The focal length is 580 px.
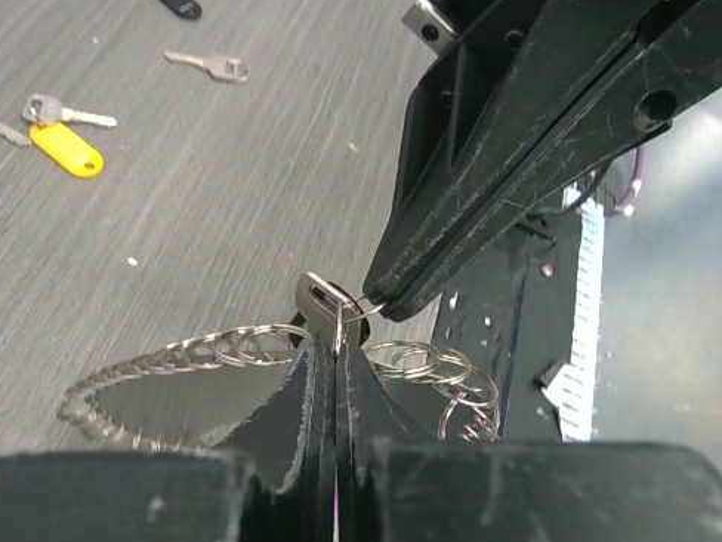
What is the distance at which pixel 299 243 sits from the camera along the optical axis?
38.0 cm

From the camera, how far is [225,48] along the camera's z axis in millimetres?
435

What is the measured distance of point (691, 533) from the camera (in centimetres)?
3.1

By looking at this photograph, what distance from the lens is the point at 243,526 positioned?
0.035 meters

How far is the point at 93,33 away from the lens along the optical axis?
0.396 metres

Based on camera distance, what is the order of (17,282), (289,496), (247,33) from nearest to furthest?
(289,496) < (17,282) < (247,33)

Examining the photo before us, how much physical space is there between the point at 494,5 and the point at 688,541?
6.18 inches

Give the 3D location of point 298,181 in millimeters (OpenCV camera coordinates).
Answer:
(-44, -62, 403)

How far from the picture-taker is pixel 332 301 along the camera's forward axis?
156 mm

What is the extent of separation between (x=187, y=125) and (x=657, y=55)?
321 mm

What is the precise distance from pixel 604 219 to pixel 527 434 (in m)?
0.221

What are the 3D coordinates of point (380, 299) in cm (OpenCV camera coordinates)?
(0.5, 0.8, 15.2)

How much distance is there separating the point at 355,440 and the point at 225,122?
0.357m

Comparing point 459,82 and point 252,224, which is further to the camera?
point 252,224

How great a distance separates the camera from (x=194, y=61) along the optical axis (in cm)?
41.6

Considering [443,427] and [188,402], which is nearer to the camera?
[188,402]

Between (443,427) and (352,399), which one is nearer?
(352,399)

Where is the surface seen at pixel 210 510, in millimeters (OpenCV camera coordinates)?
(-8, 13, 31)

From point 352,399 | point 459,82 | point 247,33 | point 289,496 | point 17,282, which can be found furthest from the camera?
point 247,33

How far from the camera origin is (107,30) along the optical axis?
40.1 cm

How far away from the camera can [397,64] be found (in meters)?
0.499

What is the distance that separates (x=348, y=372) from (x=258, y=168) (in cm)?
30.0

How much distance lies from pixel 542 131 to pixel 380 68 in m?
0.375
